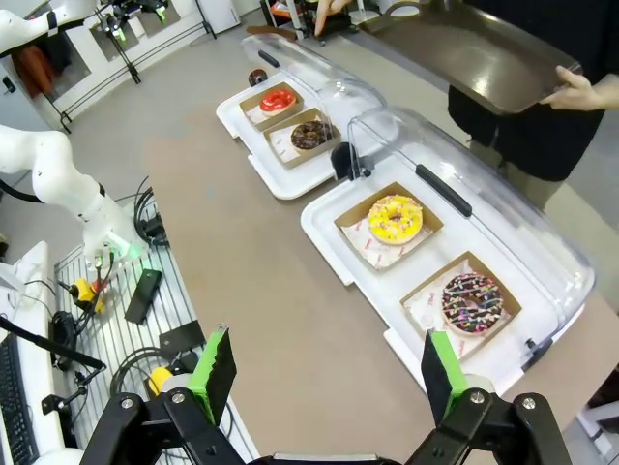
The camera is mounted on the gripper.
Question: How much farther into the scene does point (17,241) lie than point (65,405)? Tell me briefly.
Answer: About 1.7 m further away.

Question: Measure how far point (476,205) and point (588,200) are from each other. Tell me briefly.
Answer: Somewhere around 1.7 m.

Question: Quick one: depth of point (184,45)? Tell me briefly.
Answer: 3.4 m, roughly.

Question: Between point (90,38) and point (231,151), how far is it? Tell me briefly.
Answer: Close to 3.5 m.

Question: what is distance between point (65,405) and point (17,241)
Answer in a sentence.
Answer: My estimate is 2.7 m.

